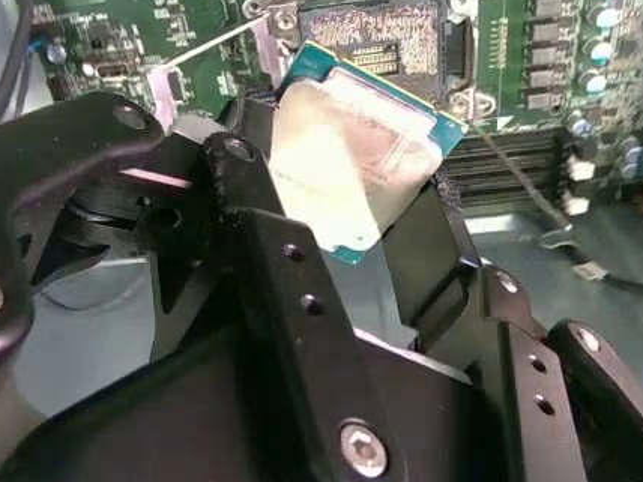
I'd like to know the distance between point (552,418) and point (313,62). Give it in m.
0.086
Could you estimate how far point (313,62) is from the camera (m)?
0.131
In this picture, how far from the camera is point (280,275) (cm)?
8.0
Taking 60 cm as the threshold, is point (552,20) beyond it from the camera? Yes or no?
No
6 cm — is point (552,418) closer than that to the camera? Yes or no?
No
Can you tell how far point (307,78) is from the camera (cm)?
13.2
